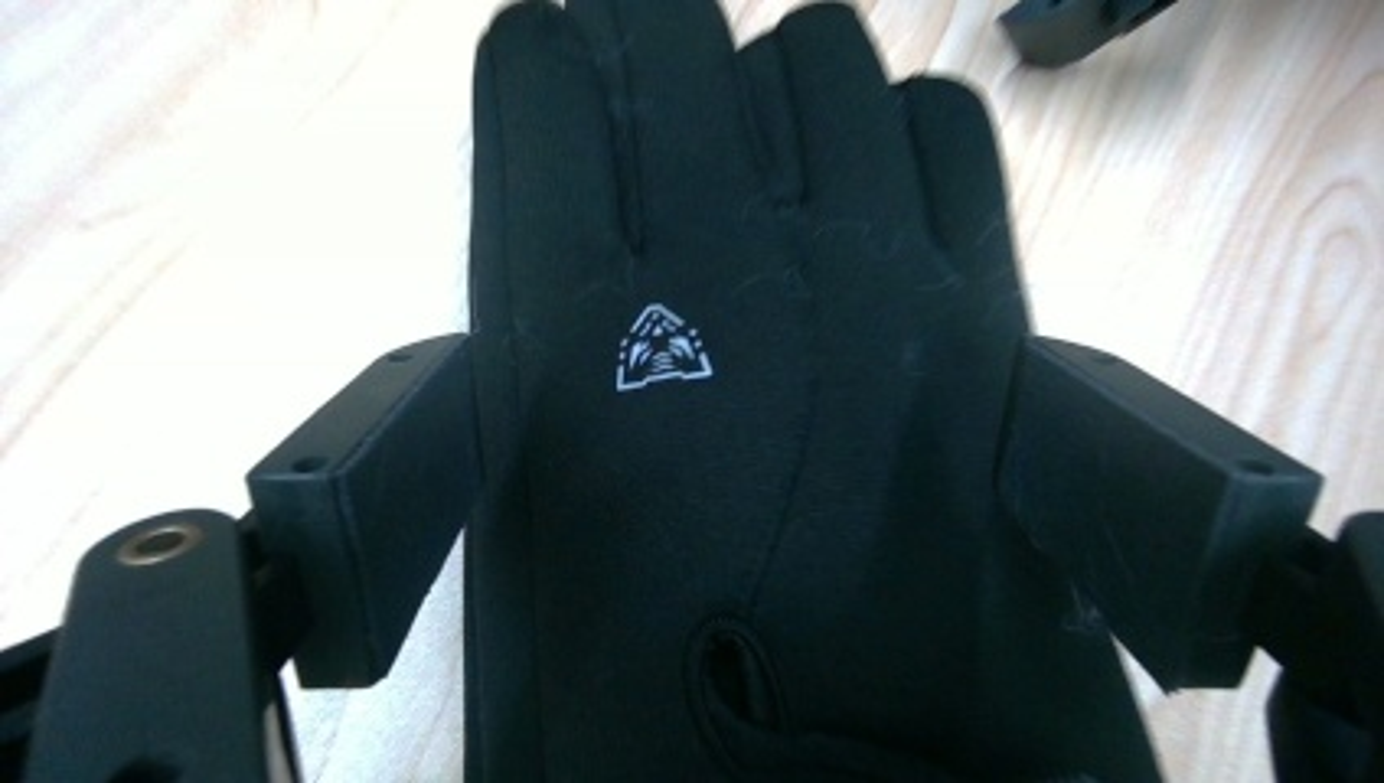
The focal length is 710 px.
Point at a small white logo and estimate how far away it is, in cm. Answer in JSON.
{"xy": [660, 350], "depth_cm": 13.6}
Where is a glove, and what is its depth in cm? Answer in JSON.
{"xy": [771, 608], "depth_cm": 11.4}
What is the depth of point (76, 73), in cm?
16.5
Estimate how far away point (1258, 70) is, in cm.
17.2
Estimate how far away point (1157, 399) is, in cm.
8.1
